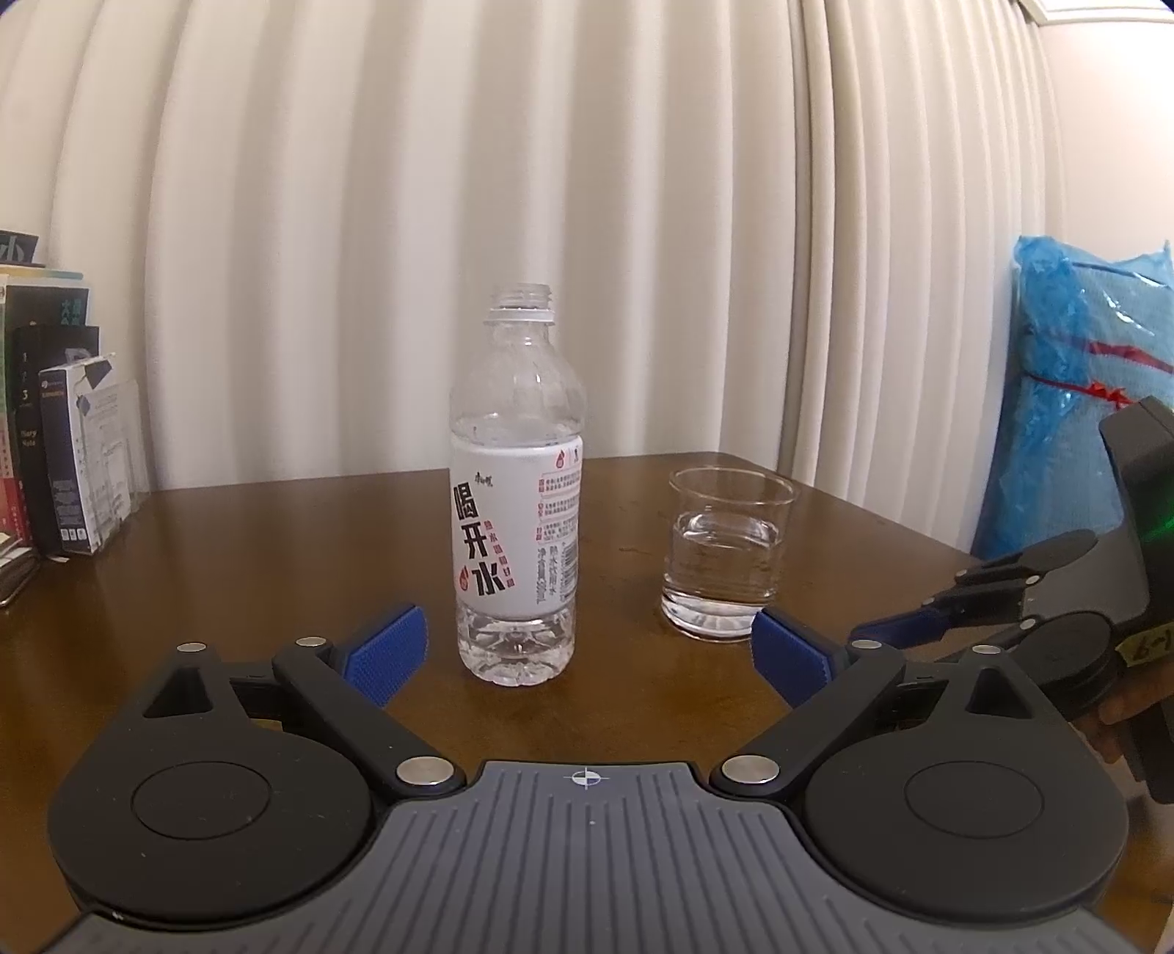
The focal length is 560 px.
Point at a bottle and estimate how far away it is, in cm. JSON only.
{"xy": [519, 405], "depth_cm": 22.4}
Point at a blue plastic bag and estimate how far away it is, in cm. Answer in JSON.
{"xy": [1054, 468], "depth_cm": 89.6}
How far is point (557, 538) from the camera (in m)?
0.237
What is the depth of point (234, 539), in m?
0.385
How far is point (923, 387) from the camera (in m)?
0.896
